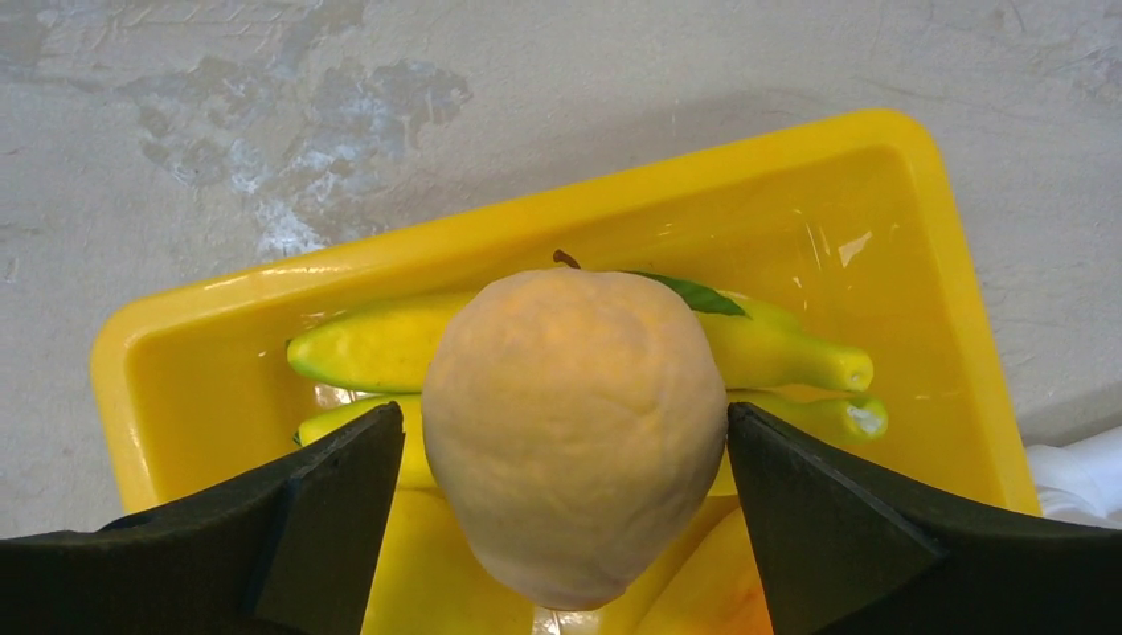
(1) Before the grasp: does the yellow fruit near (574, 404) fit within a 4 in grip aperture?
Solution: yep
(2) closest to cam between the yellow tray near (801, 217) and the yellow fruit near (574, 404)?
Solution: It's the yellow fruit.
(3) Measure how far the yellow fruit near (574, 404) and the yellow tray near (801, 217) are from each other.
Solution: ~14 cm
